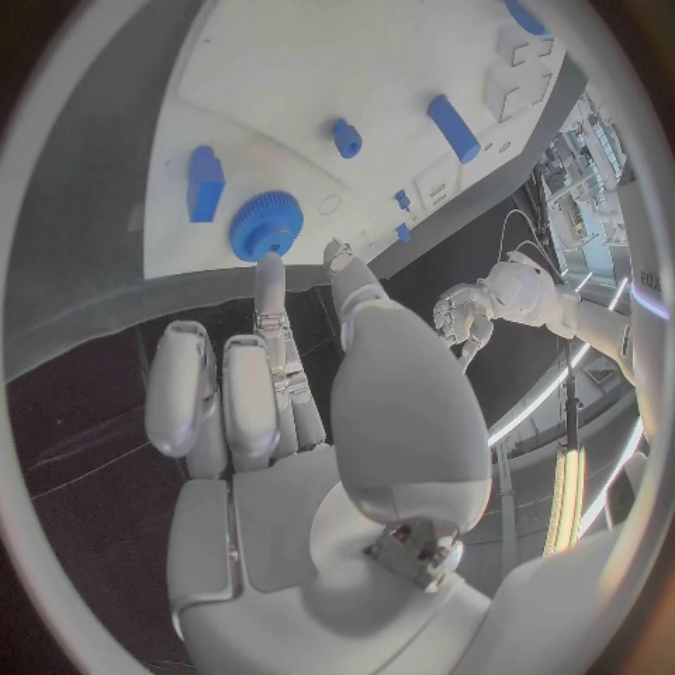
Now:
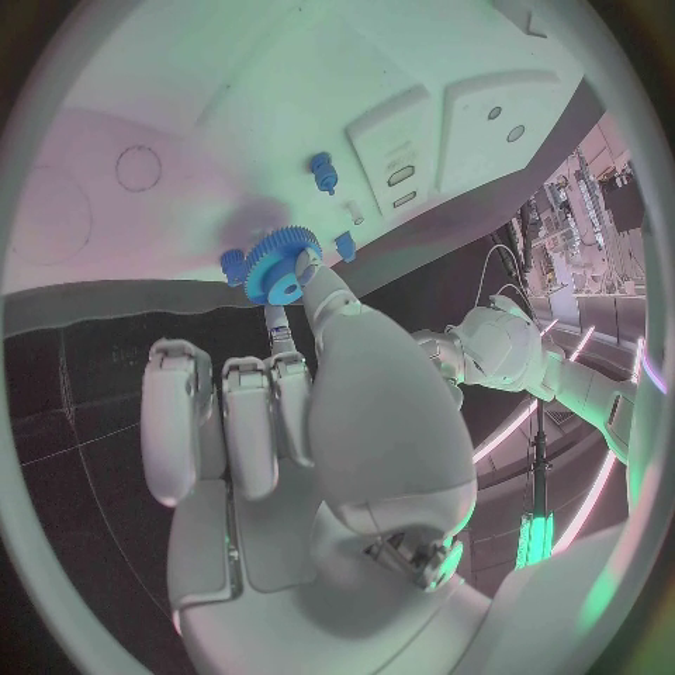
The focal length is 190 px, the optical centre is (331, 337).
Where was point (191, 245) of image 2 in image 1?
[327, 241]
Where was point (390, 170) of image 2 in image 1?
[432, 190]
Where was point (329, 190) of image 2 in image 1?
[407, 209]
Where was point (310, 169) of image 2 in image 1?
[394, 197]
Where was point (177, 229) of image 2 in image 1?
[327, 233]
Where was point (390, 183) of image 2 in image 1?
[431, 195]
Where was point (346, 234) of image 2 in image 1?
[403, 224]
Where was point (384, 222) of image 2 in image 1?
[426, 213]
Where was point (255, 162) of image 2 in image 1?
[374, 199]
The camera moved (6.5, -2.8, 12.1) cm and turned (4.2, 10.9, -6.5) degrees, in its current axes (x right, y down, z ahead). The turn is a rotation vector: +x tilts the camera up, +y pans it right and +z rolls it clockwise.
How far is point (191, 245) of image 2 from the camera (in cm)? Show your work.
Same point in image 1: (327, 241)
Lens distortion: too large to triangulate
Depth ≈ 11.3 cm
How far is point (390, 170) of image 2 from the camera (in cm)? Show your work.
Same point in image 1: (432, 190)
Lens distortion: too large to triangulate
Depth ≈ 11.8 cm
